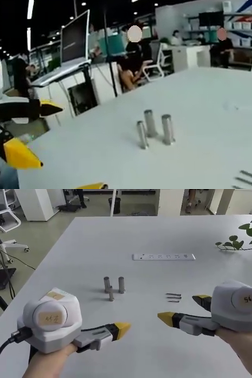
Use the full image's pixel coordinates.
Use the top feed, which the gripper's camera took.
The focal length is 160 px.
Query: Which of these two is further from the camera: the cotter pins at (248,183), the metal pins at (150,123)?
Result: the metal pins
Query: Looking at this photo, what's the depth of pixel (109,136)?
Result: 0.426 m
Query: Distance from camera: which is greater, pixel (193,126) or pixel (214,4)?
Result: pixel (214,4)
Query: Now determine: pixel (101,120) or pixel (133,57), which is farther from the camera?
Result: pixel (133,57)
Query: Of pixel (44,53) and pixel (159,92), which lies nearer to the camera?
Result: pixel (159,92)
